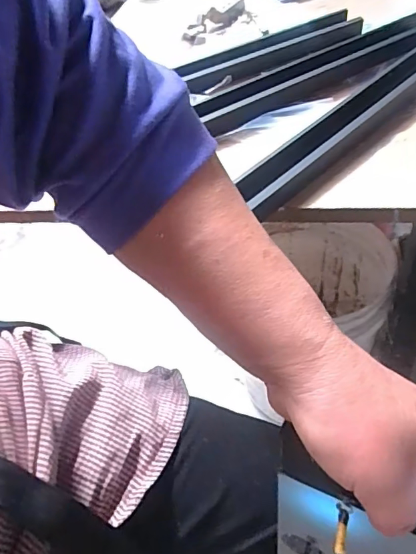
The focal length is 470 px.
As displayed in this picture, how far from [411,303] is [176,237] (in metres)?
0.614

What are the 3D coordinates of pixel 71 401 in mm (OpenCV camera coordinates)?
(-112, 103, 396)

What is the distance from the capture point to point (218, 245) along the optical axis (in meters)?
0.222

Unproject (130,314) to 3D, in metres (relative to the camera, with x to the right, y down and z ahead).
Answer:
(-0.270, 0.133, 1.682)

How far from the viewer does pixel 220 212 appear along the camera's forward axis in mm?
227

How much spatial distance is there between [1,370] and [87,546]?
5.86 inches

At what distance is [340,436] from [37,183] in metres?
0.183

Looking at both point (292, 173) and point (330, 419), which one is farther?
point (292, 173)

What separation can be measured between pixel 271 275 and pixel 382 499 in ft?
0.370

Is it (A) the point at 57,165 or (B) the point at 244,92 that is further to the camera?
(B) the point at 244,92

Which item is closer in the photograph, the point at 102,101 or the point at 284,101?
the point at 102,101

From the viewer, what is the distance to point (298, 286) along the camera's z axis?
0.227 m

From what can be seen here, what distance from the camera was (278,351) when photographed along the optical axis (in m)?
0.221

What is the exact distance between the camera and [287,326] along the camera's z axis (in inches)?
8.60

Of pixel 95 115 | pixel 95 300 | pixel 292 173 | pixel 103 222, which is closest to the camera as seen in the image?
pixel 95 115

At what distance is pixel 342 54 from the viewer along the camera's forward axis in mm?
512

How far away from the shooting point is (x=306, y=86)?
48.4cm

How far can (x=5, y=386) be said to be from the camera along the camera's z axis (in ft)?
1.212

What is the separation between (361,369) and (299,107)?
0.339 m

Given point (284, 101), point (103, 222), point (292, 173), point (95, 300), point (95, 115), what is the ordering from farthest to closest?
point (95, 300), point (284, 101), point (292, 173), point (103, 222), point (95, 115)

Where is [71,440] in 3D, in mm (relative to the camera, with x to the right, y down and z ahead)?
(-110, 133, 386)

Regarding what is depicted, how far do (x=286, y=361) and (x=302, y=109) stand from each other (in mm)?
337

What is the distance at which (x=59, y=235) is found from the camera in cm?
166.6
